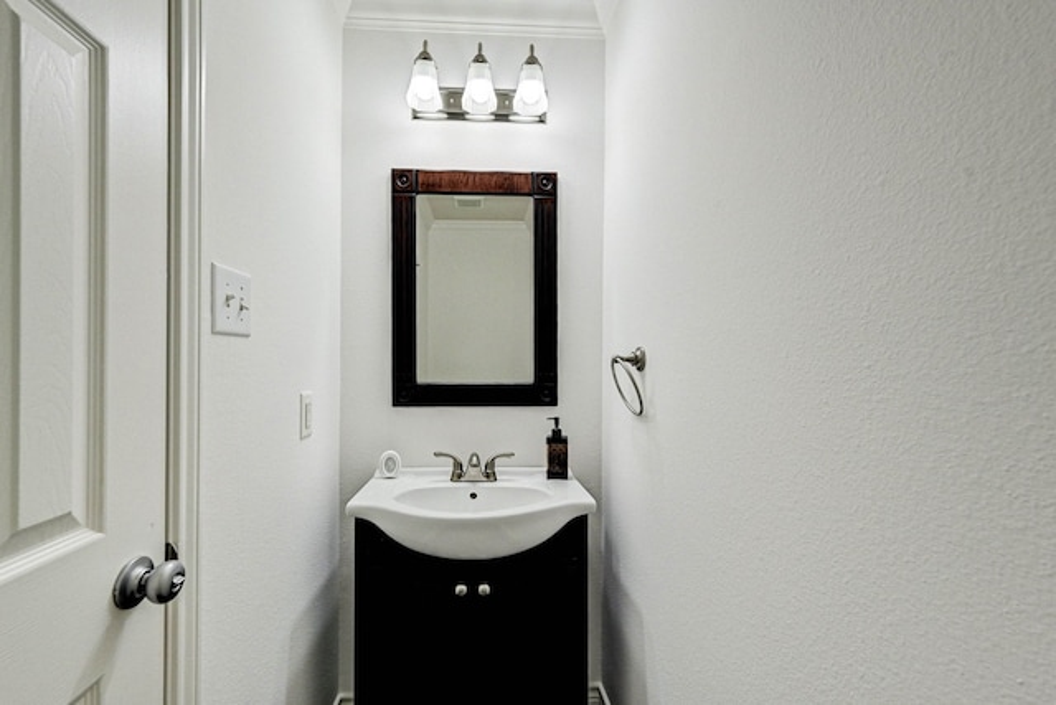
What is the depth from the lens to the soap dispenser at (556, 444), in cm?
163.3
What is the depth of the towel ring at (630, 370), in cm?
131.4
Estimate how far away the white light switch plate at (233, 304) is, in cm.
90.7
